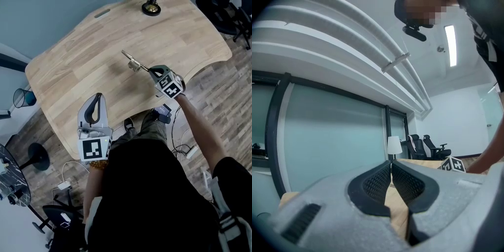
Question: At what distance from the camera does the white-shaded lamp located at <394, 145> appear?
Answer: Roughly 0.71m.

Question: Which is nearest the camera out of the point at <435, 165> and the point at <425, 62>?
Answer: Should be the point at <435, 165>.

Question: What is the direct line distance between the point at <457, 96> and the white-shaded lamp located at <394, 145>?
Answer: That's roughly 2.95m.

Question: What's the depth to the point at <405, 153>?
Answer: Roughly 1.92m from the viewpoint.

